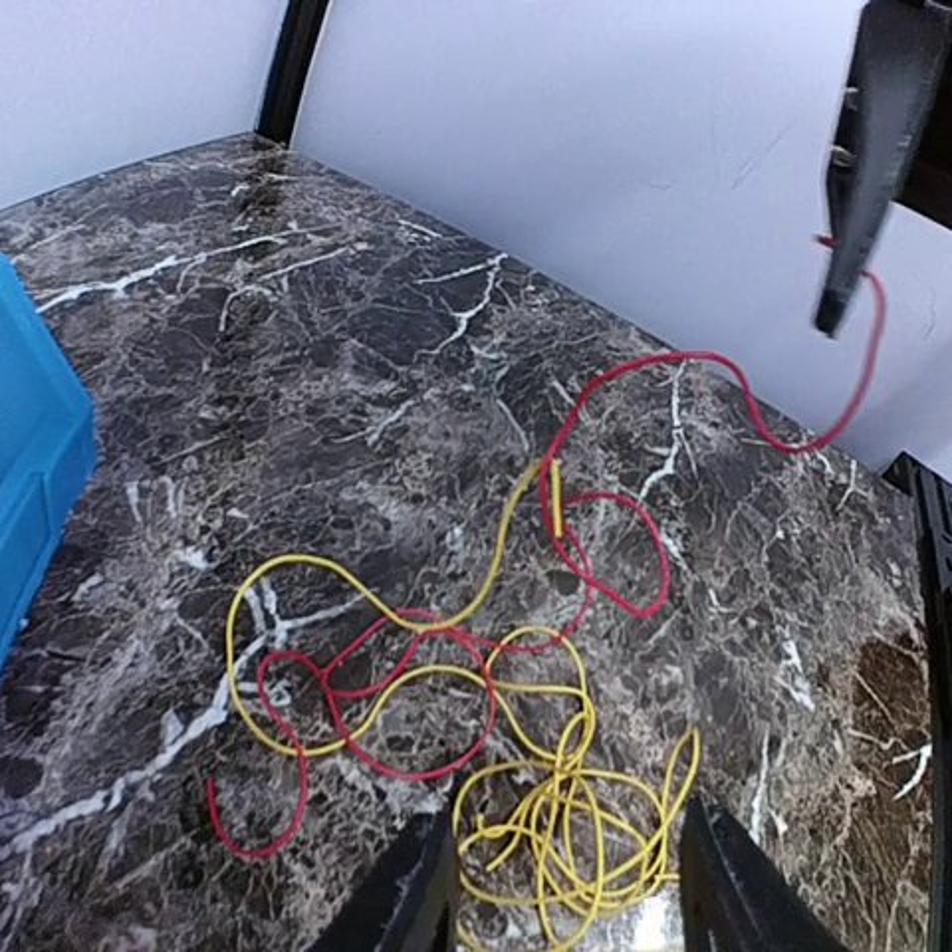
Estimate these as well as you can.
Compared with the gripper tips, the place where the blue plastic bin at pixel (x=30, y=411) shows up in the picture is higher.
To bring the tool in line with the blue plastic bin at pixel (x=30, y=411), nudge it left.
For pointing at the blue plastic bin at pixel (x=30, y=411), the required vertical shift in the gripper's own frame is up.
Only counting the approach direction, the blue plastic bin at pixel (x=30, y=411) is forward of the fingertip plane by 13 centimeters.
